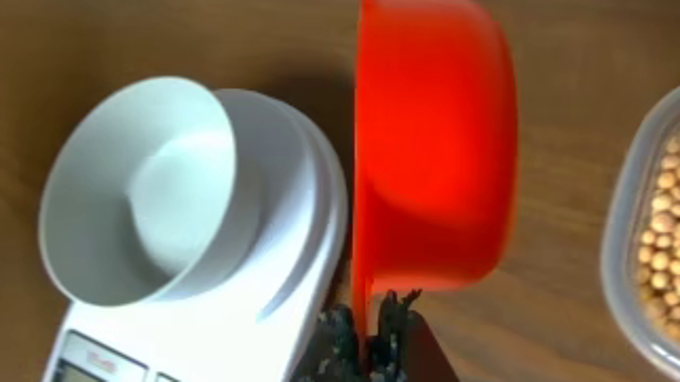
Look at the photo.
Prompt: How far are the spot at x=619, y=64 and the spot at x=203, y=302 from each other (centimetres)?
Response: 24.5

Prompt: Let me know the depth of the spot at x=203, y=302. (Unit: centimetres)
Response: 36.1

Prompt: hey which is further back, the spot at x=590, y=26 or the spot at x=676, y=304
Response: spot at x=590, y=26

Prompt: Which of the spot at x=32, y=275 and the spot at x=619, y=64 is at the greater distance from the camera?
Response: spot at x=32, y=275

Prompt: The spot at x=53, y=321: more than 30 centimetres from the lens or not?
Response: Yes

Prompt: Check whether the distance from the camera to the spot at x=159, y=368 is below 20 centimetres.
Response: No

